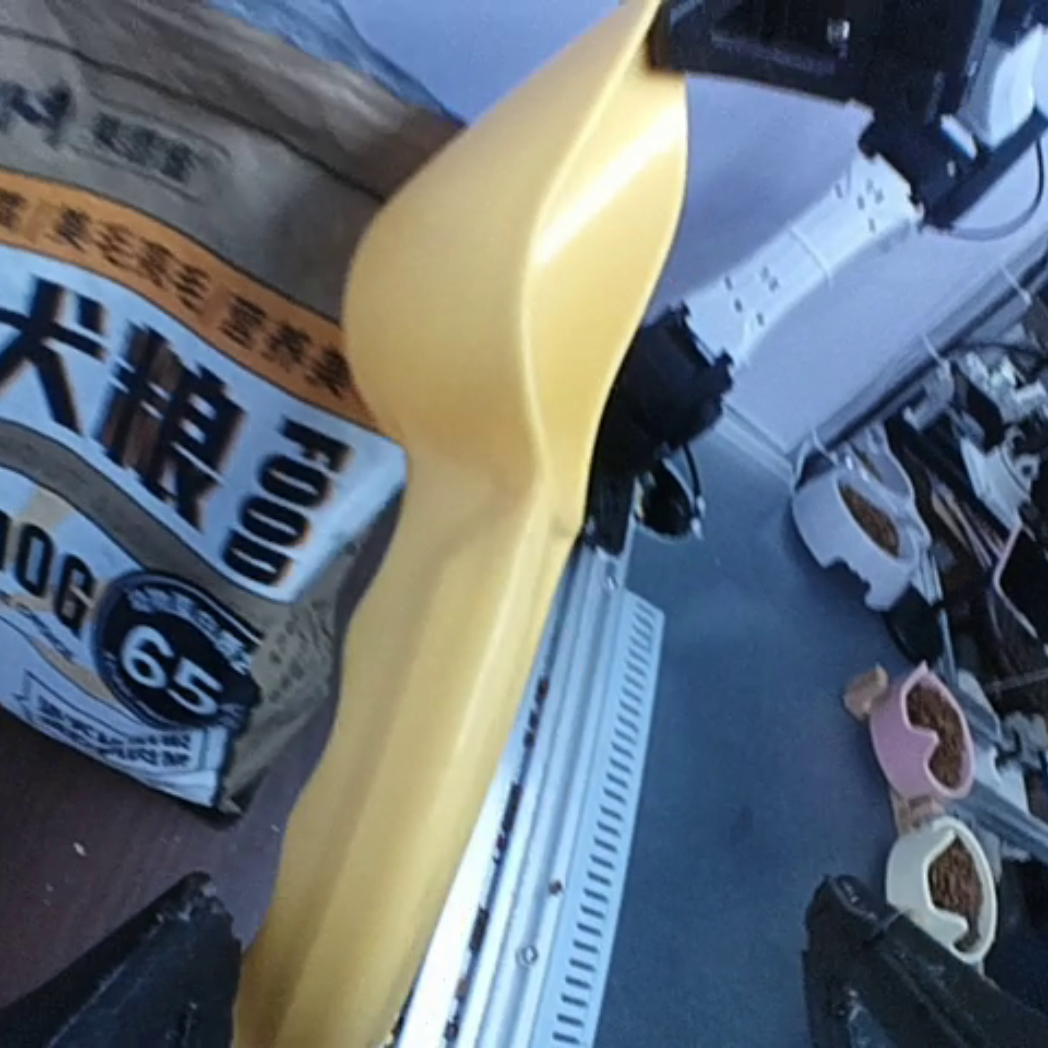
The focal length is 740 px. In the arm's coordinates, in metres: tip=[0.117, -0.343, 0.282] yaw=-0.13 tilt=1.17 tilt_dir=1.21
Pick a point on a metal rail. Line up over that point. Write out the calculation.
Metal rail: pixel (562, 789)
Going straight down, the gripper lands at: (239, 991)
Error right in the image ≈ 0.172 m
Error up in the image ≈ 0.140 m
Image right, in the arm's axes = (cos(yaw), sin(yaw)) = (cos(-0.13), sin(-0.13)) = (0.992, -0.130)
Image up, in the arm's axes = (-sin(yaw), cos(yaw)) = (0.130, 0.992)
Move = error right · image right + error up · image up = 0.172 · (0.992, -0.130) + 0.140 · (0.130, 0.992) = (0.189, 0.117) m
Goal = tip + move = (0.117, -0.343) + (0.189, 0.117) = (0.306, -0.226) m
Distance to move = √(0.189² + 0.117²) = 0.222 m
Lined up to begin with (within 0.02 m)? 0.222 ≥ 0.02, so no
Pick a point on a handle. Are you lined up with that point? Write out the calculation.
Handle: pixel (472, 503)
Going straight down, the gripper lands at: (239, 991)
Error right in the image ≈ -0.020 m (measured parallel to the ground, though from here the point appears right of the landing spot)
Error up in the image ≈ 0.053 m
Image right, in the arm's axes = (cos(yaw), sin(yaw)) = (cos(-0.13), sin(-0.13)) = (0.992, -0.130)
Image up, in the arm's axes = (-sin(yaw), cos(yaw)) = (0.130, 0.992)
Move = error right · image right + error up · image up = -0.020 · (0.992, -0.130) + 0.053 · (0.130, 0.992) = (-0.013, 0.055) m
Goal = tip + move = (0.117, -0.343) + (-0.013, 0.055) = (0.104, -0.288) m
Distance to move = √((-0.013)² + 0.055²) = 0.057 m
Lined up (within 0.02 m)? 0.057 ≥ 0.02, so no
